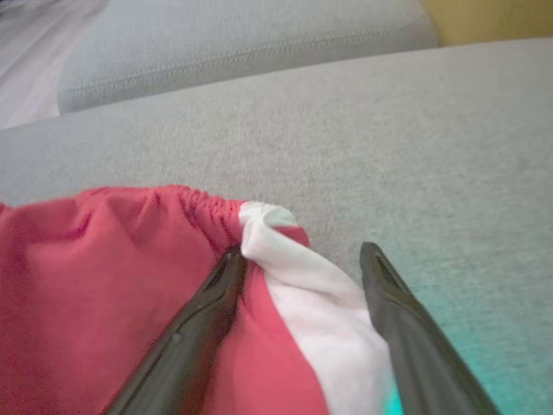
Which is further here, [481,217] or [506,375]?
[481,217]

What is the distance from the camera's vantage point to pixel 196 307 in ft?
0.26

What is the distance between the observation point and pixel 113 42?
428mm

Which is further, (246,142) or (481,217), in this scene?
(246,142)

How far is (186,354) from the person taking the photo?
67mm

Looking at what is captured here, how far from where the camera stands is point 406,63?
0.705ft

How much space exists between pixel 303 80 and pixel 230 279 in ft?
0.57

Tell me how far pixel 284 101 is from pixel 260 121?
1.05 inches

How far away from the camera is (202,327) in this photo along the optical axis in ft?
0.24

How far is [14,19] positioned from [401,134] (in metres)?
3.28

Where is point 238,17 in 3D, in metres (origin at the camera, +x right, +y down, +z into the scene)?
(-0.050, -0.253, 0.402)

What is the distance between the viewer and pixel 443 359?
58 millimetres

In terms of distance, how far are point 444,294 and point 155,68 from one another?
0.42 m

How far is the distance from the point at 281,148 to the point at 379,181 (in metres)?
0.06

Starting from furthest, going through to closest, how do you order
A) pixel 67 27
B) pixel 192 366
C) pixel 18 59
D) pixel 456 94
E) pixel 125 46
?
1. pixel 67 27
2. pixel 18 59
3. pixel 125 46
4. pixel 456 94
5. pixel 192 366

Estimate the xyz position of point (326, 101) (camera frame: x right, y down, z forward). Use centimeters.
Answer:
(3.3, -6.9, 19.1)

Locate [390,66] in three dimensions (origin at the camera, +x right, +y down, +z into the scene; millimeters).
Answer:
(85, -105, 215)

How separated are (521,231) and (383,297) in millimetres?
81

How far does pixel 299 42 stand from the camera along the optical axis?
0.38m

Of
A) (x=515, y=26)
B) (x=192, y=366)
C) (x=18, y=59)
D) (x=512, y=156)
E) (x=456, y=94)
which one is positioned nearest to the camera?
(x=192, y=366)

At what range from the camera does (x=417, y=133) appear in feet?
0.51

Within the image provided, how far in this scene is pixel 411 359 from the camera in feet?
0.20

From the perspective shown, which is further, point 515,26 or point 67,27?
point 67,27
